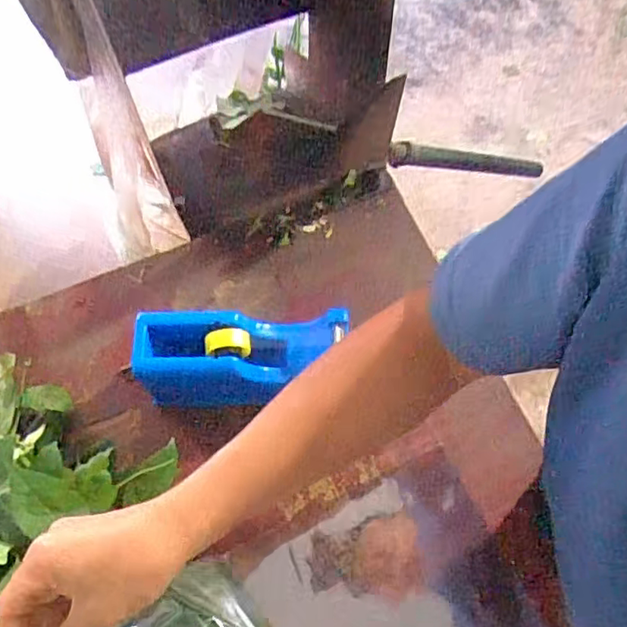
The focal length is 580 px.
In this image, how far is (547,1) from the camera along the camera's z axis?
1814 millimetres

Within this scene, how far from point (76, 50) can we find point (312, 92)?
0.428 m

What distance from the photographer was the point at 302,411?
0.378 meters

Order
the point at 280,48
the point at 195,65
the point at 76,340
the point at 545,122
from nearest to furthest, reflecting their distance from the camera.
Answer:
the point at 76,340 → the point at 195,65 → the point at 280,48 → the point at 545,122

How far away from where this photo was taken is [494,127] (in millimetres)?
1707

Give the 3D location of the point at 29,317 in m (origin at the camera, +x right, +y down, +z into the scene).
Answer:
(-0.297, 0.007, 0.618)

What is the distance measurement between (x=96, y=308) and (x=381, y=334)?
0.363 meters

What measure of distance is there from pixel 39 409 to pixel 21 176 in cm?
116.8

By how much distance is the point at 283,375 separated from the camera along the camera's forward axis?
0.533 metres

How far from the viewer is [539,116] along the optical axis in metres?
1.712

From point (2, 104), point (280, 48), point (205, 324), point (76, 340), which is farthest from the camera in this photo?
point (2, 104)

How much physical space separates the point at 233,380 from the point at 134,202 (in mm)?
305

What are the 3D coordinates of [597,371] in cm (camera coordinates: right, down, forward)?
(14.3, 3.0, 29.2)

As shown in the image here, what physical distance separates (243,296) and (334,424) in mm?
285

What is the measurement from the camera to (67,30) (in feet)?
1.887

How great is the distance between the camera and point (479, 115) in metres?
1.697

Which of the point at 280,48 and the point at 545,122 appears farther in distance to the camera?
the point at 545,122

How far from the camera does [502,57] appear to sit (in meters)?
1.757

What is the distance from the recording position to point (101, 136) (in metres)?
0.721

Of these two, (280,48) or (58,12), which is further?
(280,48)

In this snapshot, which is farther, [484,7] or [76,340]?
[484,7]

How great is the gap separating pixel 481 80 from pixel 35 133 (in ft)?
3.865

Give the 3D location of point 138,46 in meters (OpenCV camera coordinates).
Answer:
(-0.206, -0.309, 0.733)
